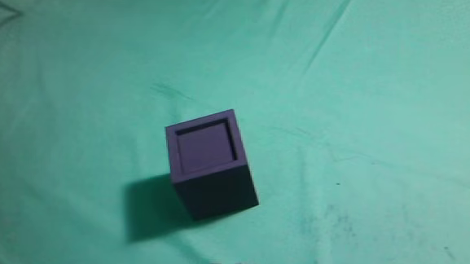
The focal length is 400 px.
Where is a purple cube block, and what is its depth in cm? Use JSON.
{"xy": [210, 176], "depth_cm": 40.5}
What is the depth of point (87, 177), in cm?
54.5
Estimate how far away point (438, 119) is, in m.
0.49
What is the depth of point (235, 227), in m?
0.46
